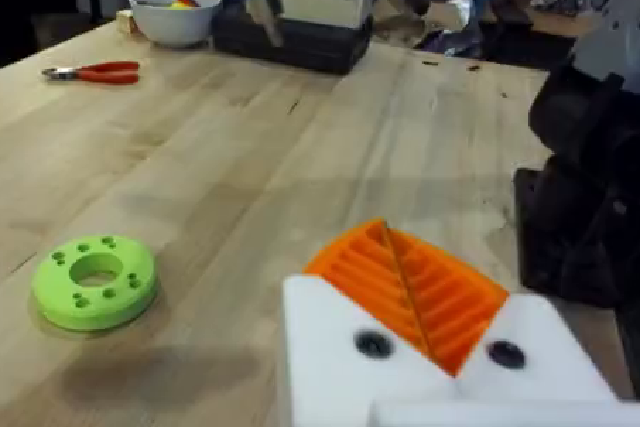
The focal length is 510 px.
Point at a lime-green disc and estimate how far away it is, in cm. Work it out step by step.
Location: (95, 276)
Endpoints: (33, 283), (156, 283)
Size in the image = 156 − 33 = 123 px
Real size ≈ 8.7 cm
Depth = focal length × real size / size in the image = 510 × 8.7 / 123 = 36.1 cm
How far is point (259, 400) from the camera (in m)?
0.324
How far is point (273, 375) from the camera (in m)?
0.340
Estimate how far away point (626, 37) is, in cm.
36.1
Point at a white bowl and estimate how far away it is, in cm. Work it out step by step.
Location: (175, 27)
Endpoints: (133, 16), (212, 16)
Size in the image = 212 − 133 = 79 px
Real size ≈ 12.4 cm
Depth = focal length × real size / size in the image = 510 × 12.4 / 79 = 80.1 cm
